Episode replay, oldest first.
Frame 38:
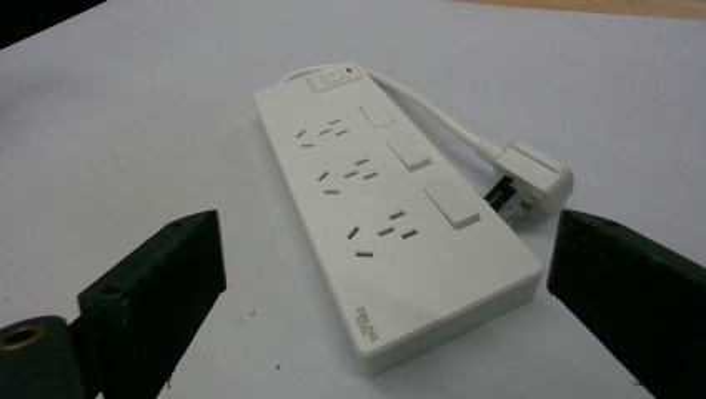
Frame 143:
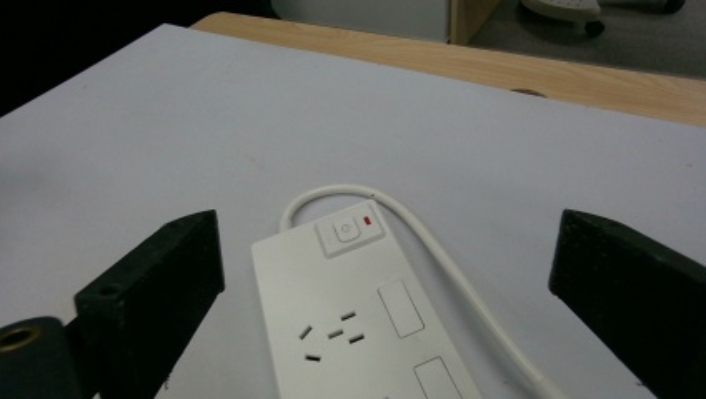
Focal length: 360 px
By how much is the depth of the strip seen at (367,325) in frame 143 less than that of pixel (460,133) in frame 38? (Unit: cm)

3.7 cm

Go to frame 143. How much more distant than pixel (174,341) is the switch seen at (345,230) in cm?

14.9 cm

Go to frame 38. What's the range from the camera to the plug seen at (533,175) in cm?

17.4 cm

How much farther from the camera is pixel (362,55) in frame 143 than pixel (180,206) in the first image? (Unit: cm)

20.9 cm

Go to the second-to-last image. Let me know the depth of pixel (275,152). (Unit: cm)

22.5 cm

